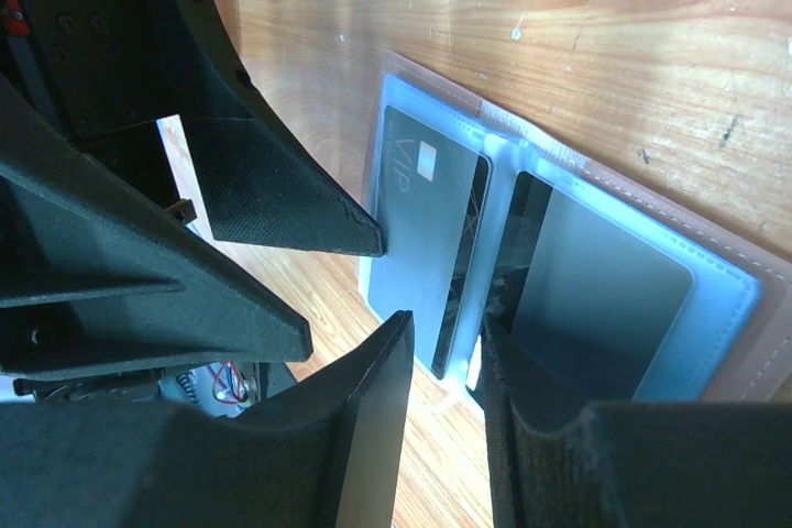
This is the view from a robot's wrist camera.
Question: How far away from the fingertips is the card holder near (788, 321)? Report lengths in centimeters. Return JSON.
Answer: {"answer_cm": 9.1}

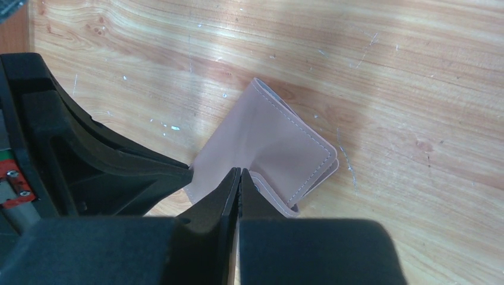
Question: How far away from the fingertips is the card holder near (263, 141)? Report lengths in centimeters. Return JSON.
Answer: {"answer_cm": 2.7}

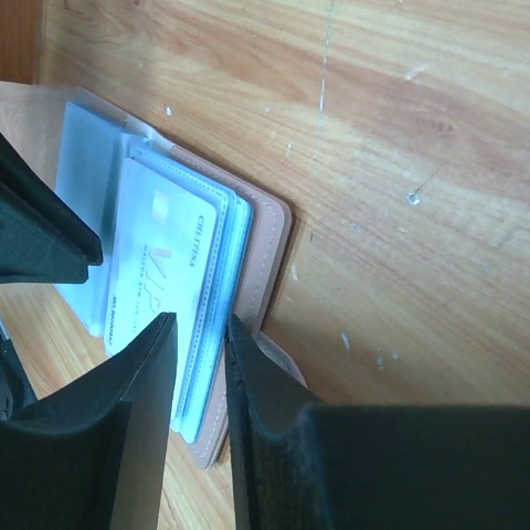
Question: How far away from the fingertips is the pale credit card? Report lengths in centimeters. Return JSON.
Answer: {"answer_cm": 3.9}

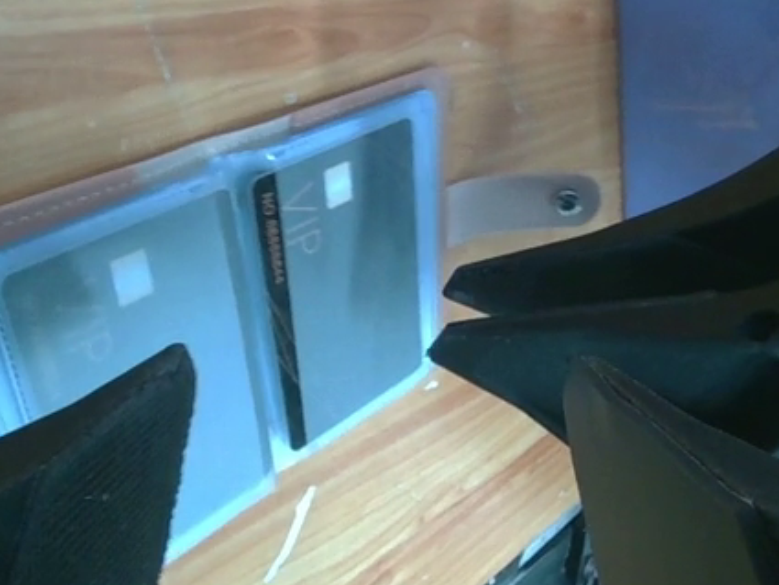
Question: How far away from the fingertips is the dark card printed VIP near (334, 204)? Report lengths in centimeters. Return JSON.
Answer: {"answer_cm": 6.8}

